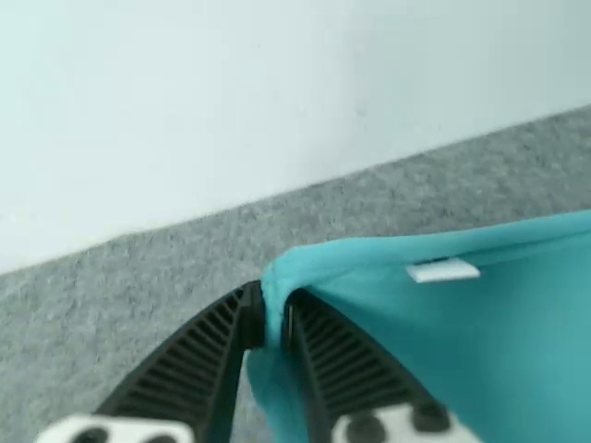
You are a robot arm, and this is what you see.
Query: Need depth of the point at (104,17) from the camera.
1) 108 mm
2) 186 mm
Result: 2)
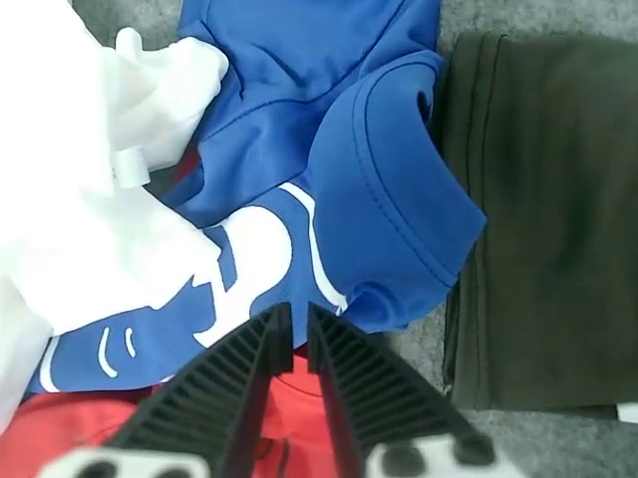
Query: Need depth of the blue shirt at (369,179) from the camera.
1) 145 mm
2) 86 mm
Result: 1)
